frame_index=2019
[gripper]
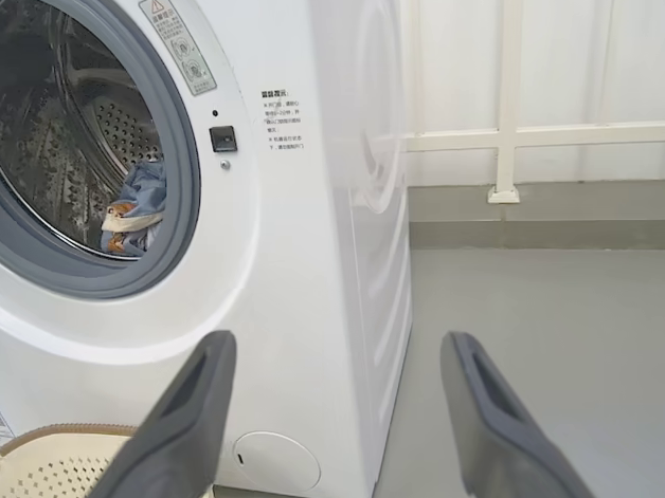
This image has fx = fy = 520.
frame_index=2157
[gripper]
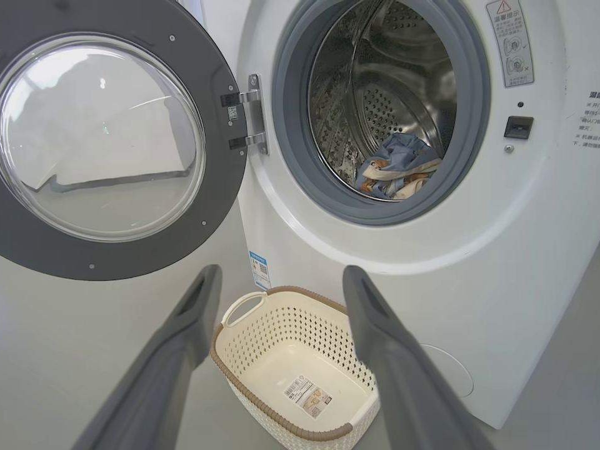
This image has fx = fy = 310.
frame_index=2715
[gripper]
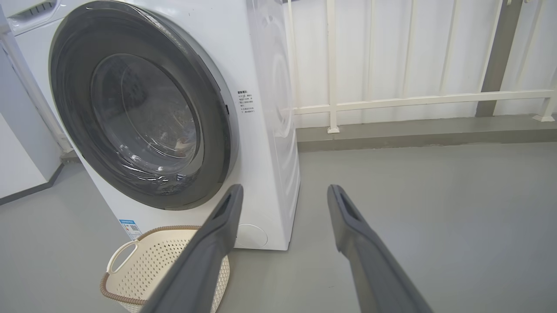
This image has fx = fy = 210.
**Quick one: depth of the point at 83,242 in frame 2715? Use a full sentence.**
The camera is 31 inches from the point at 83,242 in frame 2715.

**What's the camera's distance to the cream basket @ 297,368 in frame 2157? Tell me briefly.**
Roughly 23 inches.

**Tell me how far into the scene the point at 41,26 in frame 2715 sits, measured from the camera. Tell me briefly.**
17 inches or so.

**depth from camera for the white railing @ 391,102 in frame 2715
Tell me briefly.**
I'd estimate 44 inches.

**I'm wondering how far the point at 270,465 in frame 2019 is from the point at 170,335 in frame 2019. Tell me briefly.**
Straight line: 7 inches.

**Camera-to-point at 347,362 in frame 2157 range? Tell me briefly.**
22 inches.

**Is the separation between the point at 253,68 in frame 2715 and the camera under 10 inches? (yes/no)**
no

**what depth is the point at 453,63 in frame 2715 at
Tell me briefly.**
Looks like 40 inches.

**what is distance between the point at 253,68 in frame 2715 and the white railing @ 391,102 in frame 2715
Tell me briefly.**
38 inches or so.

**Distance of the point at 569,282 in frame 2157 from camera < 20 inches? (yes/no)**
yes

